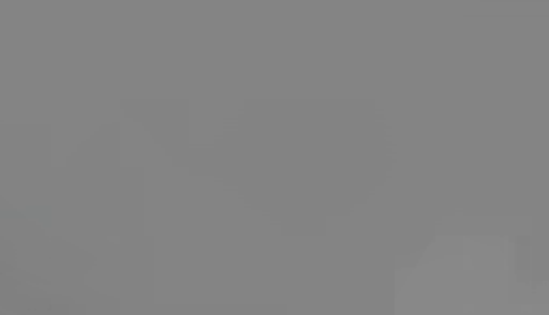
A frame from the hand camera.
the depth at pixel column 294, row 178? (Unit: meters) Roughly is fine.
Estimated at 0.65 m.
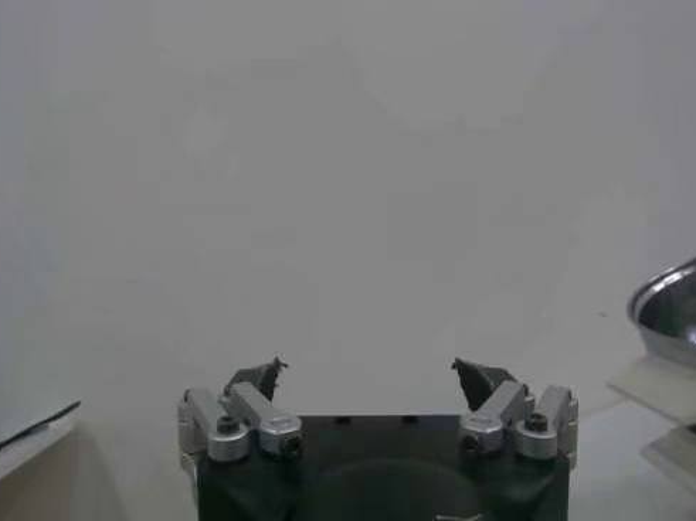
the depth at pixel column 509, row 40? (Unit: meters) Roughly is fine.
Estimated at 0.62 m.
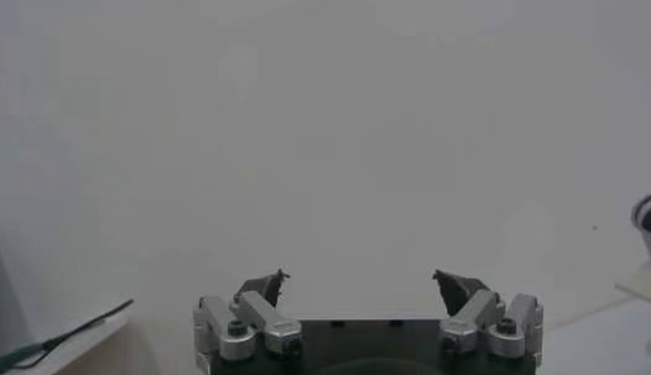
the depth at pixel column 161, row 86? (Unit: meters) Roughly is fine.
Estimated at 0.64 m.
